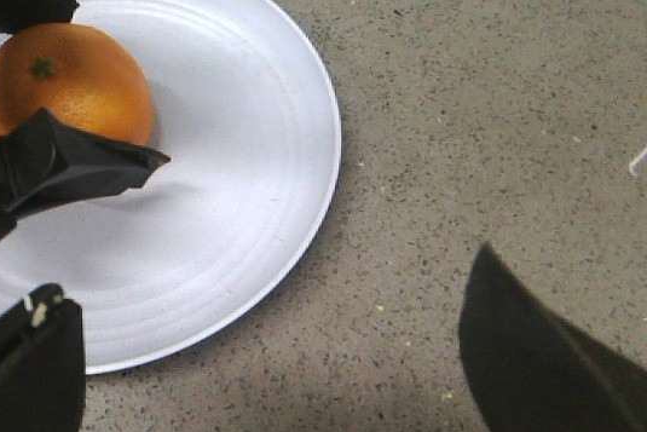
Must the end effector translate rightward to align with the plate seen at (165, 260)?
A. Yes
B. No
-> B.
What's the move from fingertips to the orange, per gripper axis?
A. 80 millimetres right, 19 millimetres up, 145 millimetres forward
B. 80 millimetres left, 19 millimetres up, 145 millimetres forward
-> B.
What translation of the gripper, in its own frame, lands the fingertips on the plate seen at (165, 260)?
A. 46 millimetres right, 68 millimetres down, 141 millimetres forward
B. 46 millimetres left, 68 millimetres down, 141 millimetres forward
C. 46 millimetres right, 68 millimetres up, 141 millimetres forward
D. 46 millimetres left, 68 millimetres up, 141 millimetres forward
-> B.
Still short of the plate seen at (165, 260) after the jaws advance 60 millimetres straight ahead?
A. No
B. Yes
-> B.
